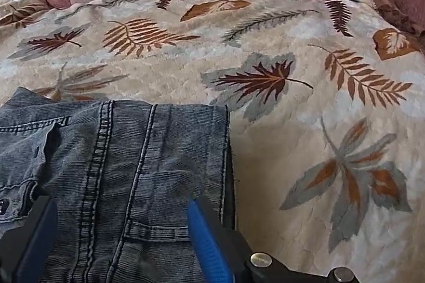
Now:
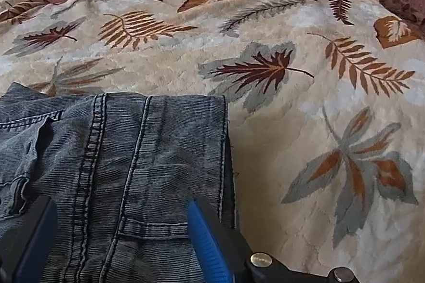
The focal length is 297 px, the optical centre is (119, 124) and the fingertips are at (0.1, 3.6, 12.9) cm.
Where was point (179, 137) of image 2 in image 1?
[183, 144]
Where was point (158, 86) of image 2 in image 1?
[161, 94]
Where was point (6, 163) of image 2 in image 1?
[14, 166]
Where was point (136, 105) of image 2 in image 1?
[142, 113]
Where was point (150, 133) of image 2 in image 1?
[155, 140]
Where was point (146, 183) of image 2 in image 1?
[151, 188]
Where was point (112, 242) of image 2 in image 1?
[119, 244]
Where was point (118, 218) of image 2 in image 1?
[124, 221]
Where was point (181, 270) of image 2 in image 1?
[185, 271]
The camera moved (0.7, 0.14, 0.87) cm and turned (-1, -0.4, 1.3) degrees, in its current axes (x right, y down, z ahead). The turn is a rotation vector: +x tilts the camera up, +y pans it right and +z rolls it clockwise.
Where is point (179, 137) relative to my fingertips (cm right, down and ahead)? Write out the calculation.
Match in image 1: (183, 144)
Lens distortion: small
Without the rotation = (183, 144) rotated by (1, 0.4, -1.3) degrees = (185, 137)
Parallax in x = 185 - 179 = 6 px, too small to triangulate
Estimated depth: about 23.5 cm
Right of the camera = (x - centre x) * depth / focal length = (179 - 119) * 23.5 / 297 = 4.7 cm
Down from the camera = (y - centre y) * depth / focal length = (137 - 124) * 23.5 / 297 = 1.0 cm
Offset = (right, down, depth) - fingertips = (4.7, 1.0, 23.5) - (0.1, 3.6, 12.9) = (4.6, -2.6, 10.6) cm
If I closed now, would that point be between the fingertips? no
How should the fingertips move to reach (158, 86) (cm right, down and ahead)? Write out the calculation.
Match in image 1: (161, 94)
Lens distortion: small
Without the rotation = (161, 94) rotated by (1, 0.4, -1.3) degrees = (162, 88)
Parallax in x = 162 - 158 = 4 px, too small to triangulate
Estimated depth: about 36.2 cm
Right of the camera = (x - centre x) * depth / focal length = (158 - 119) * 36.2 / 297 = 4.8 cm
Down from the camera = (y - centre y) * depth / focal length = (86 - 124) * 36.2 / 297 = -4.6 cm
Offset = (right, down, depth) - fingertips = (4.8, -4.6, 36.2) - (0.1, 3.6, 12.9) = (4.7, -8.2, 23.3) cm
If I closed now, would that point be between the fingertips? no
